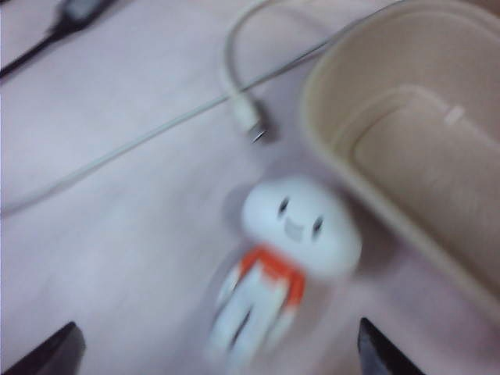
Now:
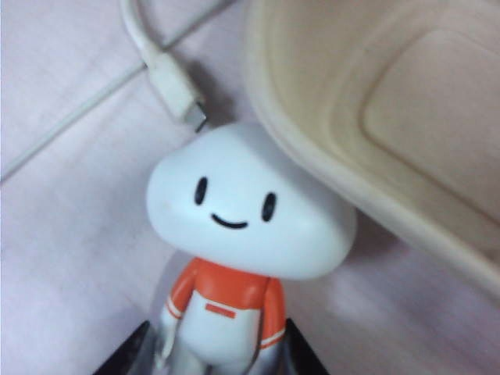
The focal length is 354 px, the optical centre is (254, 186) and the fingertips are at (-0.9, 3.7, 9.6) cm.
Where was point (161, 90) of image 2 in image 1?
[236, 115]
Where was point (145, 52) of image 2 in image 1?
[230, 91]
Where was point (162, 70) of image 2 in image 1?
[240, 103]
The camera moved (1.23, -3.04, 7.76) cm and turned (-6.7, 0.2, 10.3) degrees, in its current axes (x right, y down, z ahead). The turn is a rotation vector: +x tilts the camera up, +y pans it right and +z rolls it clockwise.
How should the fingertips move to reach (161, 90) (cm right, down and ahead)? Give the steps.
Same point in image 1: (236, 115)
Lens distortion: small
With the camera's turn undone = (236, 115) rotated by (6.7, -0.2, -10.3) degrees = (218, 76)
Parallax in x = 218 - 161 = 57 px
Pixels from centre = 218 - 254 = -36 px
Depth = (focal length · move right - pixels from centre · move ahead) / parallax = (354 · 1.23 - (-36) · 7.76) / 57 = (435.42 - (-279.36)) / 57 = 714.78 / 57 = 12.5 cm
Right of the camera = (x - centre x) · depth / focal length = (161 - 254) · 12.5 / 354 = -3.3 cm
Down from the camera = (y - centre y) · depth / focal length = (90 - 186) · 12.5 / 354 = -3.4 cm
Offset = (right, down, depth) - fingertips = (-3.3, -3.4, 12.5) - (-0.9, 3.7, 9.6) = (-2.4, -7.1, 2.9) cm
Between the fingers? no
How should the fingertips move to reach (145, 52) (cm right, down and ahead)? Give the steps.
Same point in image 1: (230, 91)
Lens distortion: small
With the camera's turn undone = (230, 91) rotated by (6.7, -0.2, -10.3) degrees = (207, 51)
Parallax in x = 207 - 145 = 62 px
Pixels from centre = 207 - 254 = -47 px
Depth = (focal length · move right - pixels from centre · move ahead) / parallax = (354 · 1.23 - (-47) · 7.76) / 62 = (435.42 - (-364.72)) / 62 = 800.14 / 62 = 12.9 cm
Right of the camera = (x - centre x) · depth / focal length = (145 - 254) · 12.9 / 354 = -4.0 cm
Down from the camera = (y - centre y) · depth / focal length = (52 - 186) · 12.9 / 354 = -4.9 cm
Offset = (right, down, depth) - fingertips = (-4.0, -4.9, 12.9) - (-0.9, 3.7, 9.6) = (-3.1, -8.6, 3.3) cm
Between the fingers? no
